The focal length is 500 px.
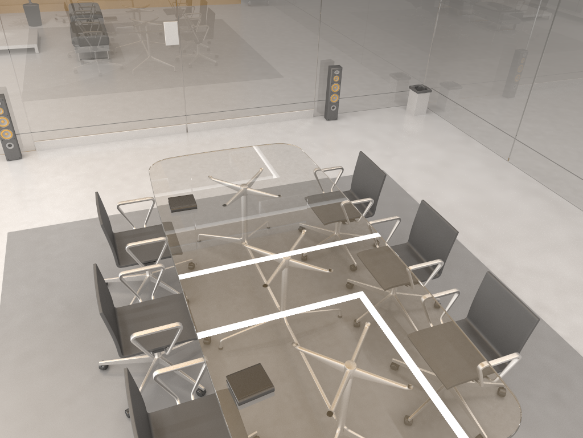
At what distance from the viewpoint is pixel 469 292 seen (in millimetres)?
4065

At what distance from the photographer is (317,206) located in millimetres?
3697

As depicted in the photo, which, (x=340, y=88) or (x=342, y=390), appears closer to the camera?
(x=342, y=390)

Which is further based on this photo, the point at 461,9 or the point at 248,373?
the point at 461,9

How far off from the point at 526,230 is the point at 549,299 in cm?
97

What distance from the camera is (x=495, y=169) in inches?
229

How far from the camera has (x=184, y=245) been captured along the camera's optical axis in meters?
3.25

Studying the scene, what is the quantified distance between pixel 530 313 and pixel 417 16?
4958 millimetres

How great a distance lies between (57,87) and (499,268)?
481 cm

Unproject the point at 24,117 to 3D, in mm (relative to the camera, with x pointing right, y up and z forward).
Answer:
(-2903, 1098, 5484)

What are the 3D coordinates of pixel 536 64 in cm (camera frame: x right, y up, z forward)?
(260, 164, 537)

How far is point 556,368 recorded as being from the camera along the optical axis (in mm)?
3466

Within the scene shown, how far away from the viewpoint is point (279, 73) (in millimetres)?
6291

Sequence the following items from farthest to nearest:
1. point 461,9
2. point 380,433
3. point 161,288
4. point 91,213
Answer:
point 461,9
point 91,213
point 161,288
point 380,433

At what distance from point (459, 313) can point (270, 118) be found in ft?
12.2

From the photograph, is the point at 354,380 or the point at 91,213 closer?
the point at 354,380

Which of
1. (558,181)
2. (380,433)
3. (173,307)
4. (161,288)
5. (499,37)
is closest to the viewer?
(380,433)

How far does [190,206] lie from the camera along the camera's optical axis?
357 cm

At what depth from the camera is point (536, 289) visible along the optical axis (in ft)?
13.6

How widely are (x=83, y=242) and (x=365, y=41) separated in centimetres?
428

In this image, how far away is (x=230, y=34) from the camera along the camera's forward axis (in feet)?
19.0

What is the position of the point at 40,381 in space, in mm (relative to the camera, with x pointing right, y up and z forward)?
(-1596, -1032, 3206)

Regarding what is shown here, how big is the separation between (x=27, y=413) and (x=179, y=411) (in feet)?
3.61
